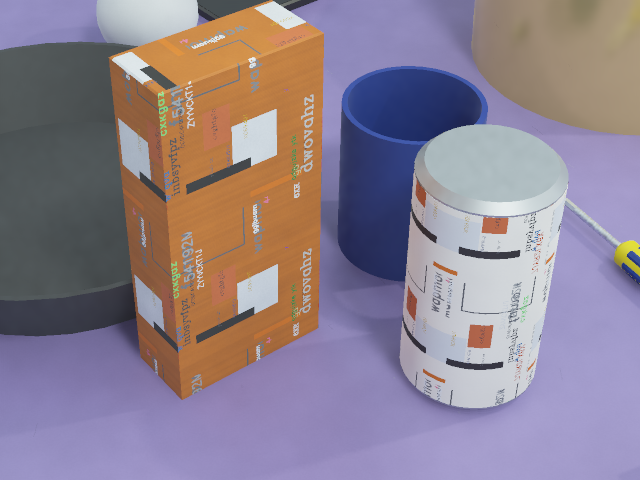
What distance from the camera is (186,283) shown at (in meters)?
0.536

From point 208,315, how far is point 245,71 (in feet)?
0.401

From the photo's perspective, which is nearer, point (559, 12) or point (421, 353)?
point (421, 353)

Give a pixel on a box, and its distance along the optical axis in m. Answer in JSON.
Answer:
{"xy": [222, 190], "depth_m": 0.520}

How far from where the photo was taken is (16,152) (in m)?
0.727

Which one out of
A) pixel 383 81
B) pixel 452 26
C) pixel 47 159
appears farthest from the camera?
pixel 452 26

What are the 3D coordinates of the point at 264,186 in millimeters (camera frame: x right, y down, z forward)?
(-24, -24, 536)

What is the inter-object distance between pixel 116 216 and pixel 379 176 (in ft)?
0.528

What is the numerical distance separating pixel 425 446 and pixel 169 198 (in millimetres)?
166

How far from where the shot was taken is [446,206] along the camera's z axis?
1.655 feet

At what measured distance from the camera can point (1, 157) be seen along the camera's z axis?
723mm

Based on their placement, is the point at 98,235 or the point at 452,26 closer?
the point at 98,235

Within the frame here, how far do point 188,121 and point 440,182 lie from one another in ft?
0.353

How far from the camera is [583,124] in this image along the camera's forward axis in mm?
762

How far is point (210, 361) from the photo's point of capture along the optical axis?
0.574 m

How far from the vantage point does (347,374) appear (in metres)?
0.592

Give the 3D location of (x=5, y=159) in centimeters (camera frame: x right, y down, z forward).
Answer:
(-18.6, -4.8, 72.1)

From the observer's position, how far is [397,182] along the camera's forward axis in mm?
607
